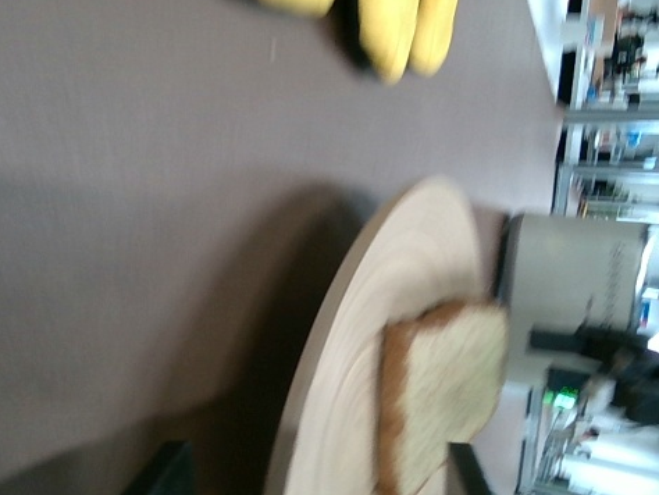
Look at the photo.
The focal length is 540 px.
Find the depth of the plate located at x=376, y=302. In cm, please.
26.8 centimetres
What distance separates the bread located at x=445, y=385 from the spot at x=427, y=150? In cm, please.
17.0 centimetres
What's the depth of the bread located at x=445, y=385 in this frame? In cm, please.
33.8 centimetres
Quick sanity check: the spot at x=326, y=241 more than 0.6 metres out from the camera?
no
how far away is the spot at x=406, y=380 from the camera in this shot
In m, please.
0.297 metres
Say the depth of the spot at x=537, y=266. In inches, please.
28.0 inches
